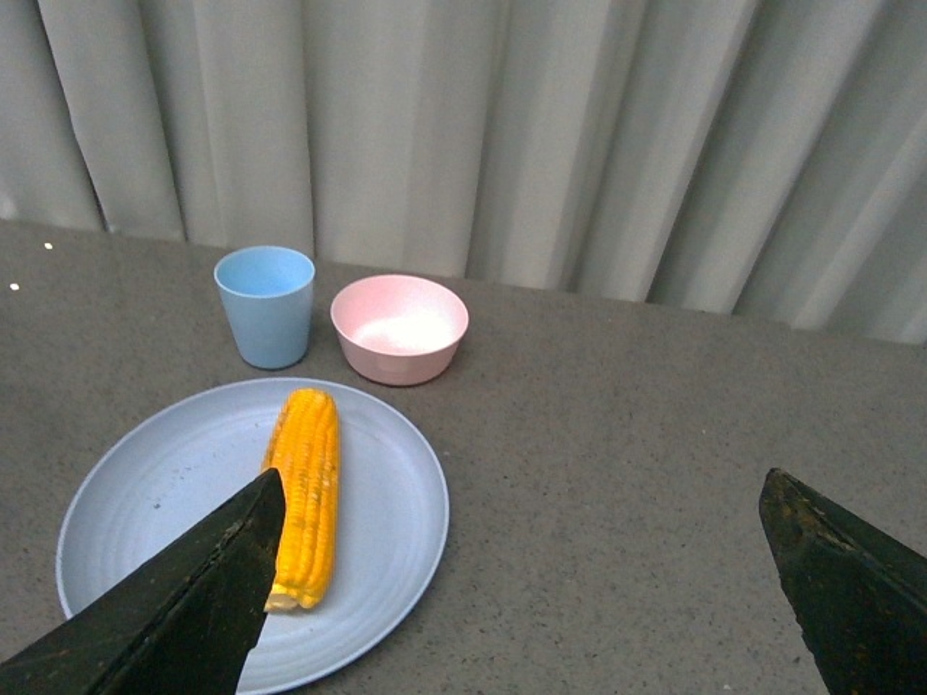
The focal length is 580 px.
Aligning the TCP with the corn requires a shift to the left.
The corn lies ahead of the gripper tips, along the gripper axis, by 21.0 cm.
